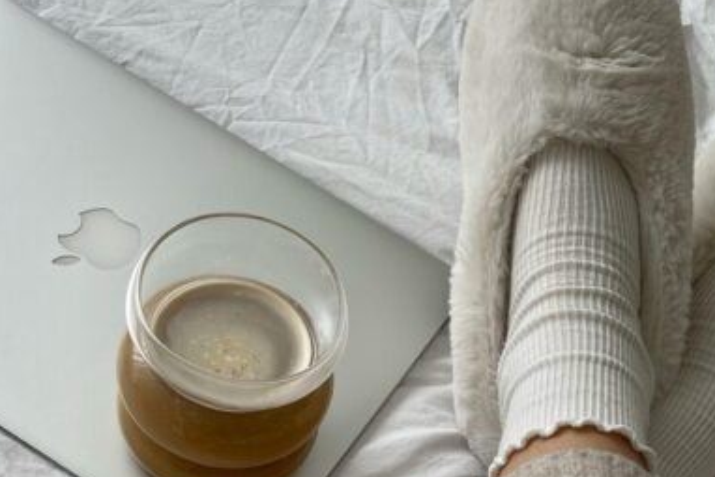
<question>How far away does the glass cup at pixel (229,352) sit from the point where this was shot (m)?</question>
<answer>approximately 0.773 m</answer>
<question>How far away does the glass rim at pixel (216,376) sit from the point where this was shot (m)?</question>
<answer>approximately 0.736 m</answer>
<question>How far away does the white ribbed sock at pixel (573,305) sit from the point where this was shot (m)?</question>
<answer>approximately 0.854 m</answer>
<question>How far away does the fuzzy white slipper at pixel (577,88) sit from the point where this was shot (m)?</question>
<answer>approximately 0.880 m</answer>
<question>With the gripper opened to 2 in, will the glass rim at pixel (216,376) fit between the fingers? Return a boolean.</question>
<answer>false</answer>
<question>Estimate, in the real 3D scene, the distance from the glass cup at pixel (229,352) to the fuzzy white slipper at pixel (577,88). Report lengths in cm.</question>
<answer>approximately 22.5 cm</answer>
